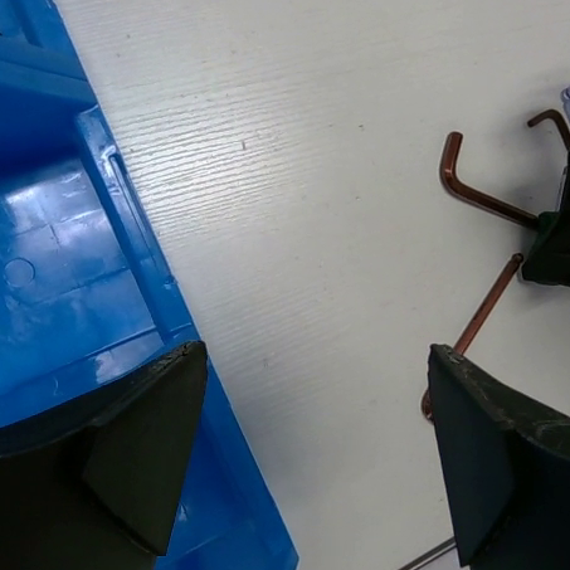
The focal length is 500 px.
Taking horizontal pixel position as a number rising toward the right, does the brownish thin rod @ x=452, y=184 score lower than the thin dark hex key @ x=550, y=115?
yes
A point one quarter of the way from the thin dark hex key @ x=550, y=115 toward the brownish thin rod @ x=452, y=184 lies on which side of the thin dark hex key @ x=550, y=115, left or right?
left
